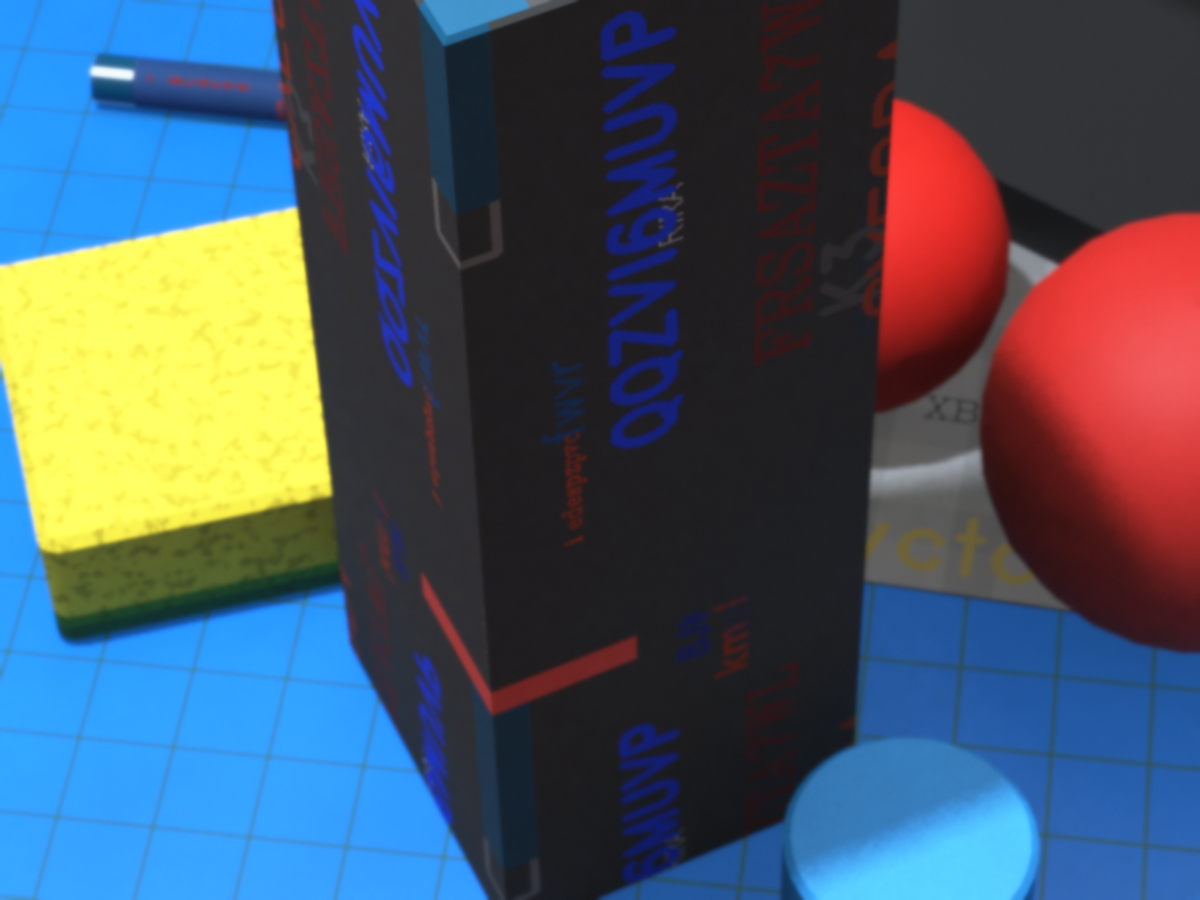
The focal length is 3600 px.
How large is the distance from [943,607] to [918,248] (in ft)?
0.221

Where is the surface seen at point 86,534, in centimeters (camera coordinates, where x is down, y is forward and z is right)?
(1.5, 64.7, -9.2)

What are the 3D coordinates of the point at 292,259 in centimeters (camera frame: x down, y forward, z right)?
(-3.6, 68.9, -5.9)

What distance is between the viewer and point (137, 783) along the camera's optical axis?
0.648 meters

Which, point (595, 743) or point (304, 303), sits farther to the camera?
point (304, 303)

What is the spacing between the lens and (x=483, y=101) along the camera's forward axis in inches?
18.58

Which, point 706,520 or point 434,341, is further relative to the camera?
point 706,520

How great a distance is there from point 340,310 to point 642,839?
113mm

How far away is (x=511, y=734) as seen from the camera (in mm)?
580

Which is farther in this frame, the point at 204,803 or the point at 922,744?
the point at 204,803

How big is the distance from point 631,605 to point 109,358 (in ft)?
0.487

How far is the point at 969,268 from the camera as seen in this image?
0.666 metres

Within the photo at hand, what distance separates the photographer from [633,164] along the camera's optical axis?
49.4 cm

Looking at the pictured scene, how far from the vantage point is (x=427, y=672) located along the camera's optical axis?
0.609 metres

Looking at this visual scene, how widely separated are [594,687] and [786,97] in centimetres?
12.3

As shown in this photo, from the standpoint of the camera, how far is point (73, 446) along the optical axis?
0.660m

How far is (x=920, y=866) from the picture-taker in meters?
0.578
